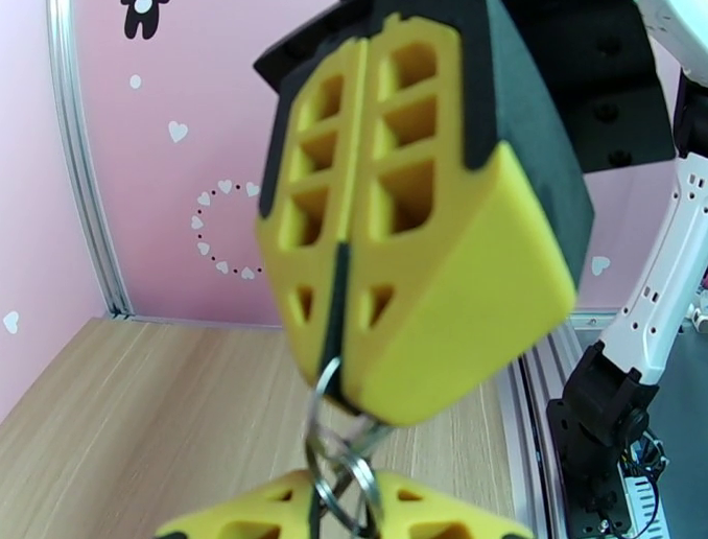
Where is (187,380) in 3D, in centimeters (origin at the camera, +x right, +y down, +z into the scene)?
(-23.0, 15.4, 56.4)

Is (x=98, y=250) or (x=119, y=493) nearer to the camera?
(x=119, y=493)

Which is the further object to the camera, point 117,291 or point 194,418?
point 117,291

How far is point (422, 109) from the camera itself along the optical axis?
0.063 meters

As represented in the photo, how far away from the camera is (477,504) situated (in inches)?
14.62

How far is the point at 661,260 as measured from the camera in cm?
29.7

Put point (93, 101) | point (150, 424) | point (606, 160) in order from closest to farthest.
point (606, 160) → point (150, 424) → point (93, 101)

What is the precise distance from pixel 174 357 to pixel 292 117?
60.5cm

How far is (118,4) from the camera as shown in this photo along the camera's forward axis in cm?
54.2

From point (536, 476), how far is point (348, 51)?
45.5cm

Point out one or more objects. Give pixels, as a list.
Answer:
- keyring (343, 466)

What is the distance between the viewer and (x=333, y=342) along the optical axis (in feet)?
0.205

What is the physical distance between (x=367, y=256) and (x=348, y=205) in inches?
0.41

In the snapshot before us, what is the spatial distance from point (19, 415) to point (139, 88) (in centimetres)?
55.5

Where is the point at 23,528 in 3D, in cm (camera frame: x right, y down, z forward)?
(-38.0, 30.0, 31.3)

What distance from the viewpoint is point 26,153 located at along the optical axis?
1.799 feet

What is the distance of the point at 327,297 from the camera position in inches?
2.53

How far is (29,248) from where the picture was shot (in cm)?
57.1
